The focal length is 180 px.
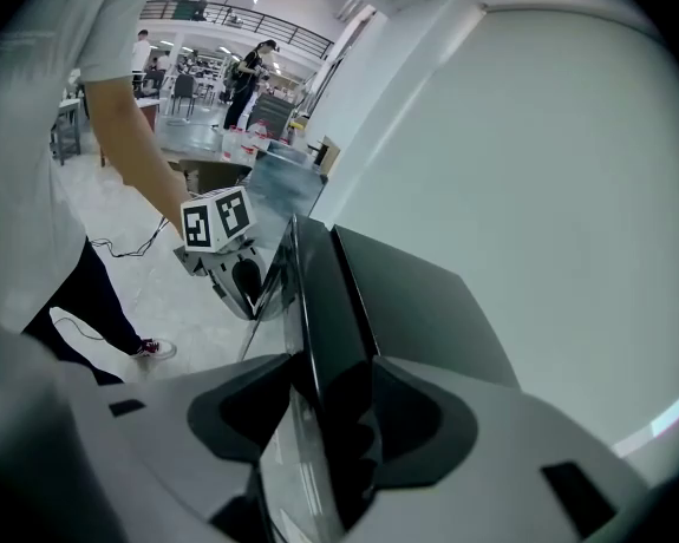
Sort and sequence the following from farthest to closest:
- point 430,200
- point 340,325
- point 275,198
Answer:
point 275,198 → point 430,200 → point 340,325

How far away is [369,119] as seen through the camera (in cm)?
93.6

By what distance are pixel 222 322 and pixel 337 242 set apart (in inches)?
45.28

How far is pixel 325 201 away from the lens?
1349 millimetres

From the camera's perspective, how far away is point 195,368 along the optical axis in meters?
0.728

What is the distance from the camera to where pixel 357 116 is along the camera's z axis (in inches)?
40.59

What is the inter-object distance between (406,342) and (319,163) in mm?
1524

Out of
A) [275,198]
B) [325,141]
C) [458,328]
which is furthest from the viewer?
[325,141]

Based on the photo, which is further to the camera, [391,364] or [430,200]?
[430,200]

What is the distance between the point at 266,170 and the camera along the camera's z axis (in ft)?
3.429

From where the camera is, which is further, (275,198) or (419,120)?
(275,198)

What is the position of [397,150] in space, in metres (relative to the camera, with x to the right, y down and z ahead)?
(0.371, -0.757, 0.969)

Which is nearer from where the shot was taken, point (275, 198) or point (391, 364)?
point (391, 364)

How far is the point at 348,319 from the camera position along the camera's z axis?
11.4cm

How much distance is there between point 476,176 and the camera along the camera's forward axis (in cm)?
55.9

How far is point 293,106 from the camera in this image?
1.814 meters

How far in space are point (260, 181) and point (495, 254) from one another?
1353mm

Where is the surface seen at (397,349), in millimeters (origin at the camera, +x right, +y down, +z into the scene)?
(40, 53, 114)

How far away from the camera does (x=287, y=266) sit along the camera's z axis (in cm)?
12.9

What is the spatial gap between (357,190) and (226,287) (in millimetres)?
1262

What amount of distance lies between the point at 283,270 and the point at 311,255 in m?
0.025

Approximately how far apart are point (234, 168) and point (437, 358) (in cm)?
139.2

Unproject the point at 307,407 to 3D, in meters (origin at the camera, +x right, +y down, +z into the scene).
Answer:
(-0.017, 0.075, 0.083)
